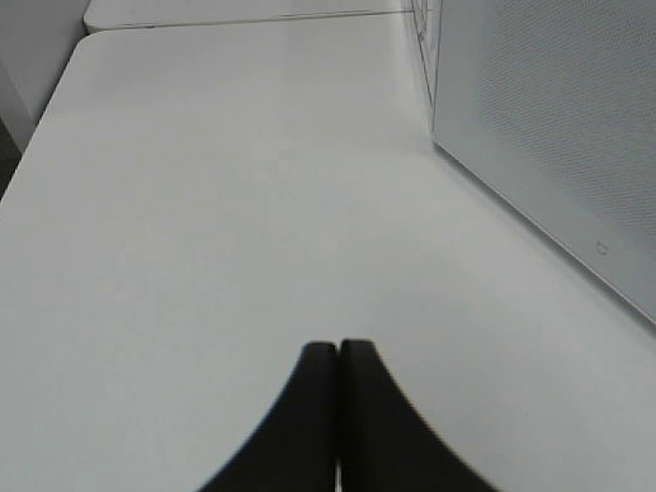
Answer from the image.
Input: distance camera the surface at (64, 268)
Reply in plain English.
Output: That's 488 mm.
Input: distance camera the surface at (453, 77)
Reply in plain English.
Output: That's 475 mm.
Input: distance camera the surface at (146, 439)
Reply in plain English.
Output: That's 390 mm.
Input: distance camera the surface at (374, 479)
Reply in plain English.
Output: That's 74 mm.
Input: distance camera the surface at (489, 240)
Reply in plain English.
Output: That's 474 mm.
